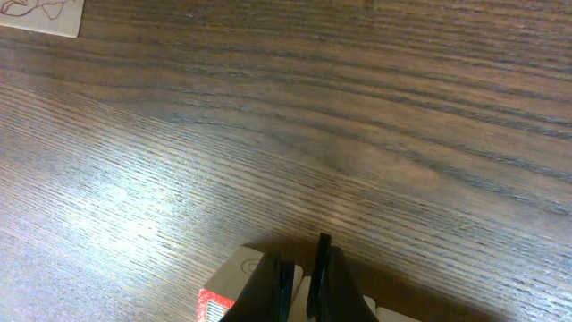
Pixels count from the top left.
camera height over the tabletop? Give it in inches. 4.0 in.
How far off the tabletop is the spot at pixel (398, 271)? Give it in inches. 0.0 in.
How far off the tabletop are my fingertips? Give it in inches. 0.9 in.
